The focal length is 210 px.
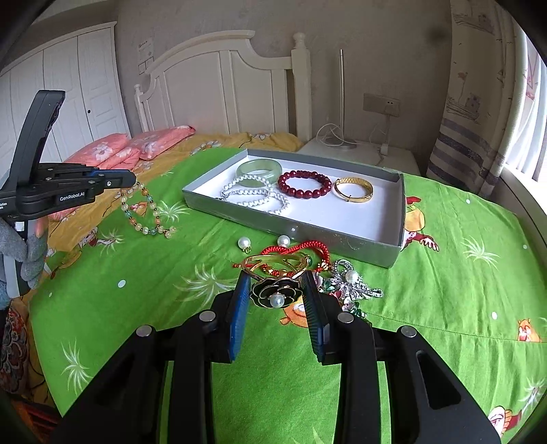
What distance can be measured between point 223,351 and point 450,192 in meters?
0.418

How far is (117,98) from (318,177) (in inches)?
94.48

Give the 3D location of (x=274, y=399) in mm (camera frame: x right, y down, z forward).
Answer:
(-1, 124, 112)

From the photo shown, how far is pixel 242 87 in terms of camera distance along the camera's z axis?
39.13 inches

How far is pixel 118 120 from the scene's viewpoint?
5.152 ft

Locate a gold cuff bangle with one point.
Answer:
(277, 265)

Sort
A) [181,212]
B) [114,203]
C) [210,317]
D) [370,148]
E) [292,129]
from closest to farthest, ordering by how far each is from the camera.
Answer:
[210,317] < [181,212] < [114,203] < [370,148] < [292,129]

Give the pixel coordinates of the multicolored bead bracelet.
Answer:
(147,213)

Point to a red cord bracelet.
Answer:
(301, 251)

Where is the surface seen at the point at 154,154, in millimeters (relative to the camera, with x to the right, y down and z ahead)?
(-750, -444, 1108)

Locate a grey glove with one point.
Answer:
(24, 253)

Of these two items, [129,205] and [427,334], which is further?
[129,205]

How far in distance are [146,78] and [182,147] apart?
954 mm

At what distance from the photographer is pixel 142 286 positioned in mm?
197

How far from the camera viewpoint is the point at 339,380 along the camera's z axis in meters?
0.118

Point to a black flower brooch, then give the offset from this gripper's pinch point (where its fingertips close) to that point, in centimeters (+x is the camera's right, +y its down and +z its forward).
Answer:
(275, 292), offset (-0.1, 0.1, -1.5)

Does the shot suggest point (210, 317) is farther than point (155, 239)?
No

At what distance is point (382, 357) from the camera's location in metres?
0.062

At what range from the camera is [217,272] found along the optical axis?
209mm

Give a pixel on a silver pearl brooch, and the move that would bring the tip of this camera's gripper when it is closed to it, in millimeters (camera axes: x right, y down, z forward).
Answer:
(352, 283), offset (68, 15, 45)

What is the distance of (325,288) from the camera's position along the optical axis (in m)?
0.173

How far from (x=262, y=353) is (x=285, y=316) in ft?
0.124

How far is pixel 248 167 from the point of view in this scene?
1.211 ft
